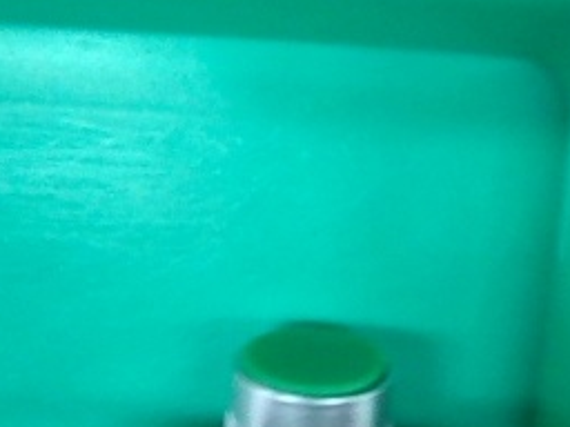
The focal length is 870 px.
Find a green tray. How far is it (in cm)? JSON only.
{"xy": [1, 150], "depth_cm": 15.2}
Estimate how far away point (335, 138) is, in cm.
14.9
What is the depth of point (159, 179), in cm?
15.2
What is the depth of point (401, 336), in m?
0.158
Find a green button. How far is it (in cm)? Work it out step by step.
Position in the image: (301, 356)
Endpoints: (239, 360), (384, 360)
Apparent size = 384 - 239 = 145 px
Physical size ≈ 2.4 cm
Depth = focal length · physical size / apparent size = 870 · 2.4 / 145 = 14.4 cm
